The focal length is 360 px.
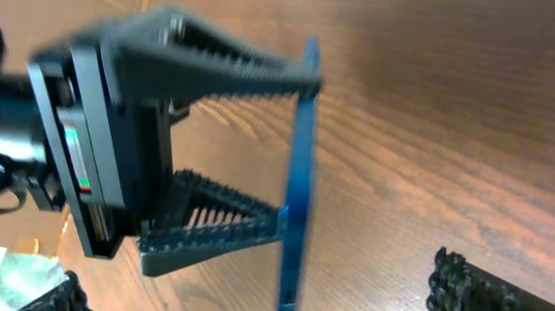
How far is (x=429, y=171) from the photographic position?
0.892 feet

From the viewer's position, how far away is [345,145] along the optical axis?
32.7 cm

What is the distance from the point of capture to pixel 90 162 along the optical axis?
0.129 metres

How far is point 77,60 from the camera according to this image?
0.355 feet

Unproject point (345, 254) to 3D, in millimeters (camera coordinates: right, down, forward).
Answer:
(56, 82, 300)

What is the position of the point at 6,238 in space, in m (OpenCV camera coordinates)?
(-0.599, 0.184, 0.733)

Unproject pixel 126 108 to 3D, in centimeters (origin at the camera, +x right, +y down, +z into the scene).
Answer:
(-5.8, -1.8, 13.5)

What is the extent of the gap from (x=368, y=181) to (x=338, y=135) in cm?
5.5

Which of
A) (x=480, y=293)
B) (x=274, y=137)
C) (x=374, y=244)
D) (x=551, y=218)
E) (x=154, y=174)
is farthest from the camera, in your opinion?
(x=274, y=137)

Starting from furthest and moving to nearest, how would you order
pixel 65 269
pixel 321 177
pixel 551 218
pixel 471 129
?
pixel 65 269, pixel 321 177, pixel 471 129, pixel 551 218

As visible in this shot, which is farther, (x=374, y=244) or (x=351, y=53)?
(x=351, y=53)

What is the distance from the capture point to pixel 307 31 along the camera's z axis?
39.6cm

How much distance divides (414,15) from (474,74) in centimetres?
7.9

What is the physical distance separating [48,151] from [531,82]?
10.98 inches

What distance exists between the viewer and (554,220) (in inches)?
8.57

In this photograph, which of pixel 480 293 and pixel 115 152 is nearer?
pixel 480 293

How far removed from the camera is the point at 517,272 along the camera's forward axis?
0.222 metres

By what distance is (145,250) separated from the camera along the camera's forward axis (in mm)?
160

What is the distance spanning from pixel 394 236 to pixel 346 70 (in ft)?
0.526

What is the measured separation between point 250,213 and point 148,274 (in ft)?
0.197

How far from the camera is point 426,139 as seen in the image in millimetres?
280

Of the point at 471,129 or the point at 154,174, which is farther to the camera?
the point at 471,129
